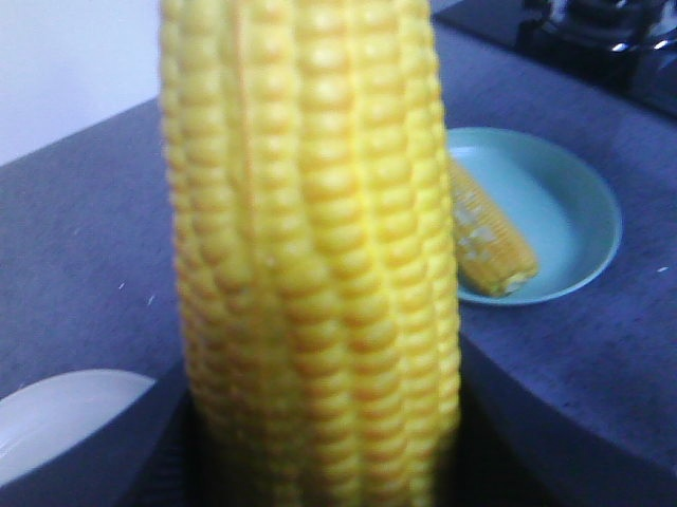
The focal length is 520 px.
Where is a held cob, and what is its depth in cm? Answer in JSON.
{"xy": [311, 264], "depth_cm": 7.7}
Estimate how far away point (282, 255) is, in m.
0.077
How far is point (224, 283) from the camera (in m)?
0.080
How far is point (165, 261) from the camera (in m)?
0.455
